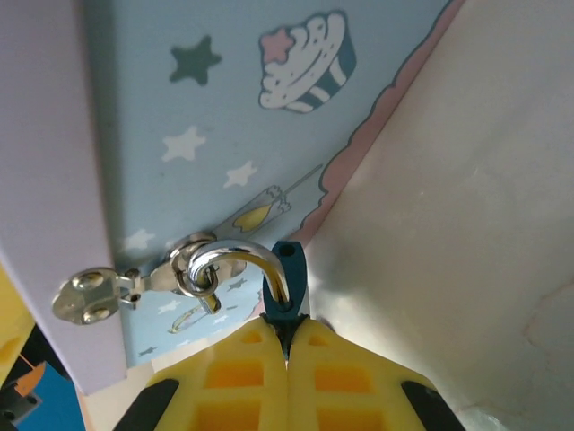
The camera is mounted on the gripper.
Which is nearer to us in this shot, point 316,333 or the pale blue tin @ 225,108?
the pale blue tin @ 225,108

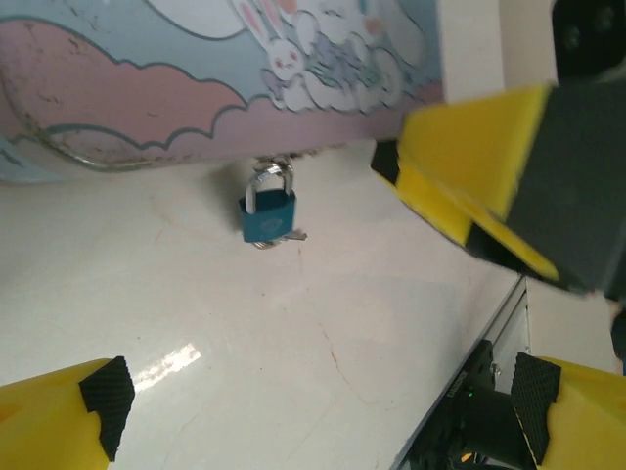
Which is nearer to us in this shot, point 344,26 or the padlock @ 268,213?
point 344,26

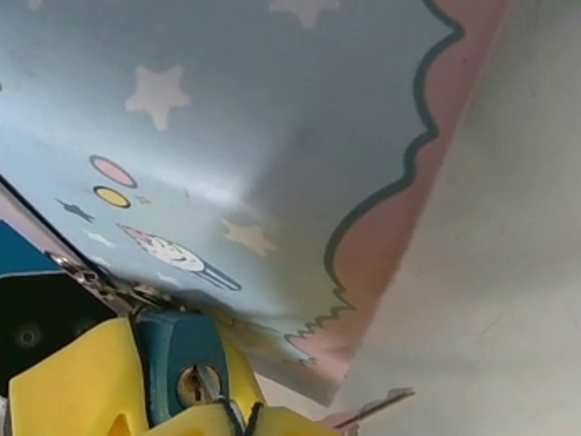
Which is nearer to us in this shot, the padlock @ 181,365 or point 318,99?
point 318,99

